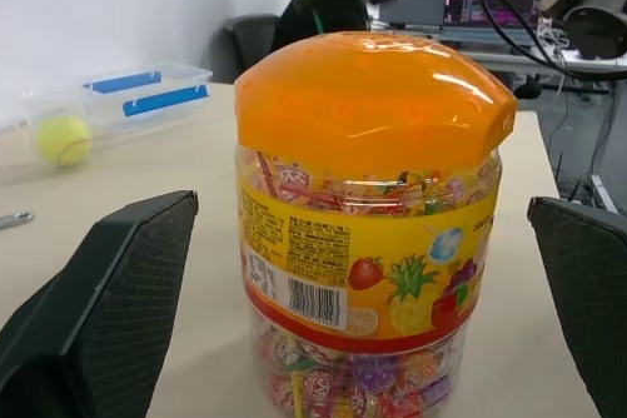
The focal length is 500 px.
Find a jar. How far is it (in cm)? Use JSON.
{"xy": [373, 132], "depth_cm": 18.1}
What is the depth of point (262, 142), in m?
0.204
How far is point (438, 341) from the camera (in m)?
0.224
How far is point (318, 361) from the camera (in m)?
0.223
